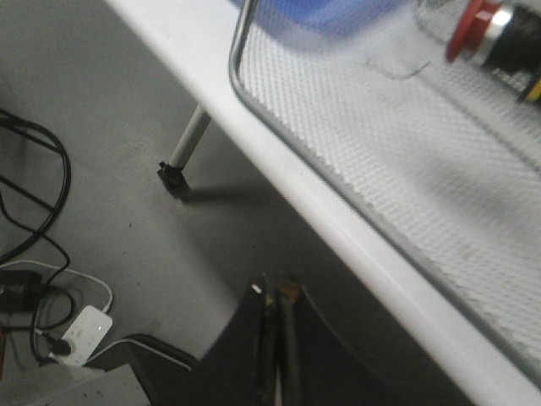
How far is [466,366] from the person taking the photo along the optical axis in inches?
8.51

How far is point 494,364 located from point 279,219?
0.921 m

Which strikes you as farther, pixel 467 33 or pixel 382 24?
pixel 382 24

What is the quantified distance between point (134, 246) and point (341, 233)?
95.7cm

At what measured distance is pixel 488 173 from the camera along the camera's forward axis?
10.45 inches

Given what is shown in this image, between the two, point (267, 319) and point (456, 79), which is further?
point (456, 79)

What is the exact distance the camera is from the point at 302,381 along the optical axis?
66mm

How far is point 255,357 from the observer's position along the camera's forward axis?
7.4cm

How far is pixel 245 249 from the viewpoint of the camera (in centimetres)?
109.7

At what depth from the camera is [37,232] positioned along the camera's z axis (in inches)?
45.02

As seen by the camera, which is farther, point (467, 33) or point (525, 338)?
point (525, 338)

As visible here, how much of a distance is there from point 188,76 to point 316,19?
102 millimetres

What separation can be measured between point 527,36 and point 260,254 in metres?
0.955

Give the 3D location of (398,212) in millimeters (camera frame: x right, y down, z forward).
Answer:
(80, 12, 255)

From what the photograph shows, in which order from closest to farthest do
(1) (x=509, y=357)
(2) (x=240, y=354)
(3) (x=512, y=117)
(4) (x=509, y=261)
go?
(2) (x=240, y=354) < (1) (x=509, y=357) < (4) (x=509, y=261) < (3) (x=512, y=117)

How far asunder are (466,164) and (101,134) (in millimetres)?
1209

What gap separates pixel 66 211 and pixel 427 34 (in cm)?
110.3

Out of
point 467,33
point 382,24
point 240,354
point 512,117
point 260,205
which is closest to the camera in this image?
point 240,354

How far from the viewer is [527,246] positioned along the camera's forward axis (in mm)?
243

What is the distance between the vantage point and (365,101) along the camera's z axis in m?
0.295

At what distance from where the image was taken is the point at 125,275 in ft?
3.525

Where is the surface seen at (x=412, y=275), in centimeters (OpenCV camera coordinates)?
(8.2, 4.6, 23.7)

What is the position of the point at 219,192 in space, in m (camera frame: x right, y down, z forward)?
(-0.138, -0.002, 1.178)
